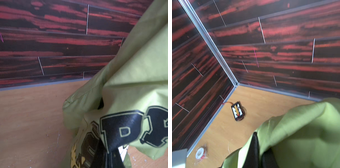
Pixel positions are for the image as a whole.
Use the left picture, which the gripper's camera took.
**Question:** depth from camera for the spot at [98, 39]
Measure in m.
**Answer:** 0.512 m.

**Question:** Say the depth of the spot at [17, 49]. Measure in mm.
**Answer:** 484 mm.

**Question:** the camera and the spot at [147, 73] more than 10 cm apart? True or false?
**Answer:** False.

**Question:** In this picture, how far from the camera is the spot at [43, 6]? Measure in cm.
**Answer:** 39.2 cm.

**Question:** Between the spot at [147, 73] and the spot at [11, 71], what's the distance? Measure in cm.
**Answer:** 62.2 cm.

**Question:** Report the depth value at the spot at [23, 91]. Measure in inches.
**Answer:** 22.4 in.

